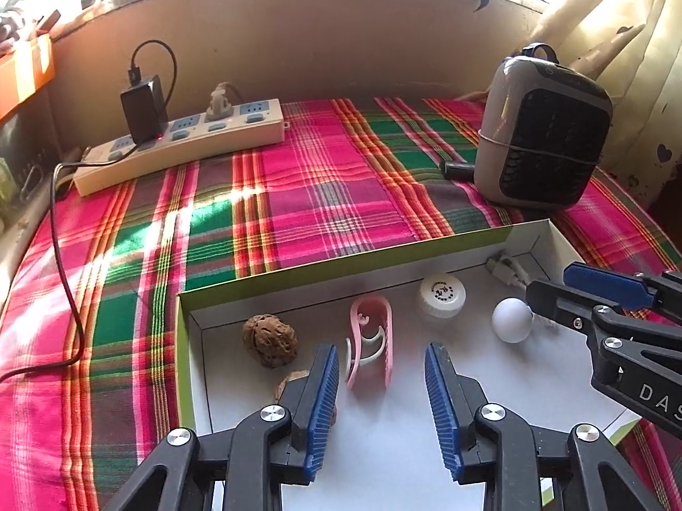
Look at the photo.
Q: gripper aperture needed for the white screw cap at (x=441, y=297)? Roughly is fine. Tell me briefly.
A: The white screw cap at (x=441, y=297): about 3 centimetres.
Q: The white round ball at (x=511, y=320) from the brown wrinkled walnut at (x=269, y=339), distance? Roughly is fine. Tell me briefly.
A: Straight line: 13 centimetres.
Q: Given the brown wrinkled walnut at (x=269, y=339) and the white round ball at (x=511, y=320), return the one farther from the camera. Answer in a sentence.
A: The white round ball, it's more distant.
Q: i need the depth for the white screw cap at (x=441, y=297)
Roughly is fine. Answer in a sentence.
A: Its depth is about 17 centimetres.
